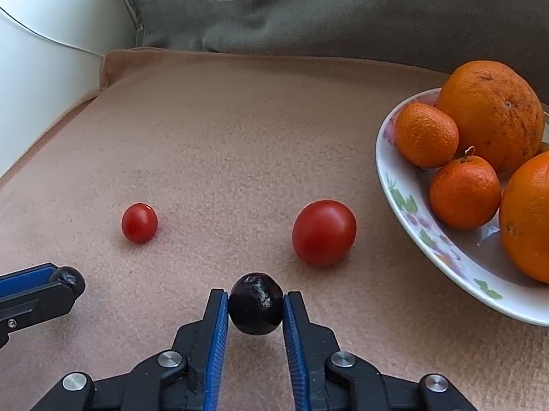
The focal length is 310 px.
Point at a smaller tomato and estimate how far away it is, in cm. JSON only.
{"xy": [141, 222], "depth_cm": 18.8}
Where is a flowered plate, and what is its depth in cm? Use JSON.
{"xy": [472, 259], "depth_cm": 12.2}
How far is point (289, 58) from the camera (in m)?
0.293
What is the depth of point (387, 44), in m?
0.218
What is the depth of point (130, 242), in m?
0.195
